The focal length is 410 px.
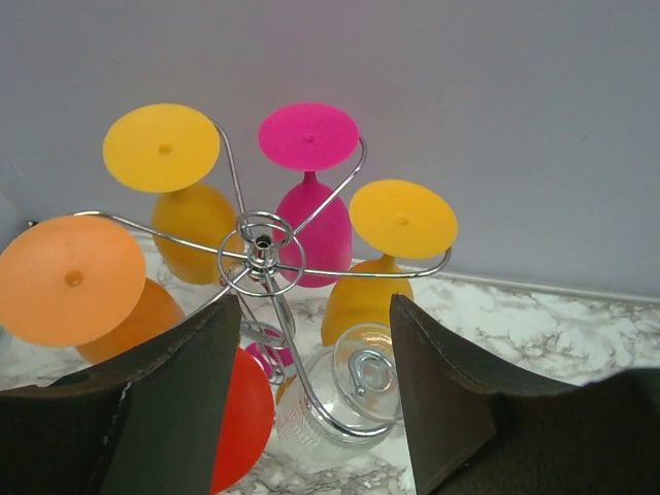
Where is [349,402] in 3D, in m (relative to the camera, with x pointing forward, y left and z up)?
(0.211, -0.008, -0.078)

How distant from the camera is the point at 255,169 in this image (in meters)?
0.482

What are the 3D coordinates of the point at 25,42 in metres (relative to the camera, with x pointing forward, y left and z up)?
(0.346, 0.266, 0.181)

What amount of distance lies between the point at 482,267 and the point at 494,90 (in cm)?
36.9

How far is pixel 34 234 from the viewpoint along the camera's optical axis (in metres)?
0.220

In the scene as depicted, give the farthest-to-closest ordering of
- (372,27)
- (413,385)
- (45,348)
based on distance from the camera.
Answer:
(45,348)
(372,27)
(413,385)

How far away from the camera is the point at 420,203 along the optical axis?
0.923 feet

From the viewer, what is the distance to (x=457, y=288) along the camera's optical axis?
67.4cm

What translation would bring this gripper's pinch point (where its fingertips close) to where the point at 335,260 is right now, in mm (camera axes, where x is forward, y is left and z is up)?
(206, -9, 12)

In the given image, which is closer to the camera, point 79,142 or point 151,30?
point 151,30

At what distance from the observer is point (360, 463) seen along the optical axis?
51.0 cm

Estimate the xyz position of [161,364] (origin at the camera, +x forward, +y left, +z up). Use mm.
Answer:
(84, 36, -23)

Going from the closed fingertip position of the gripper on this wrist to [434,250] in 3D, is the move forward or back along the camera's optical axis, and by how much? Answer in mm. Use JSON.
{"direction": "forward", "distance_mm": 106}

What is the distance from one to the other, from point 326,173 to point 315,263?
0.547 feet

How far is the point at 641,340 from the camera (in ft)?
2.288

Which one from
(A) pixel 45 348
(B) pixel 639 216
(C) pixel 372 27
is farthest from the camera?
(B) pixel 639 216

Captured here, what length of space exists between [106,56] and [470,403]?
41.9 centimetres

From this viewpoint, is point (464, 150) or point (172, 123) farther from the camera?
point (464, 150)

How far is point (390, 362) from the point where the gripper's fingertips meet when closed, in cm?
9.9

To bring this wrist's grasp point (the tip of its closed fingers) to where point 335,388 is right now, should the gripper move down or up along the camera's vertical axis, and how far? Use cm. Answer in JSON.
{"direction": "down", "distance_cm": 5.5}

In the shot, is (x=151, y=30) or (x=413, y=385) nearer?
(x=413, y=385)

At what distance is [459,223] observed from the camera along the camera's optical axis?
0.559m

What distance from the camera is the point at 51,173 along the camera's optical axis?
50.5cm

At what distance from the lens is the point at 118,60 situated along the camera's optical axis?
36.0 centimetres

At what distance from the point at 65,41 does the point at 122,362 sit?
1.239 feet

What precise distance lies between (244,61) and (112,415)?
0.350 meters

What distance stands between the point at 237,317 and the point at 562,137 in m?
0.406
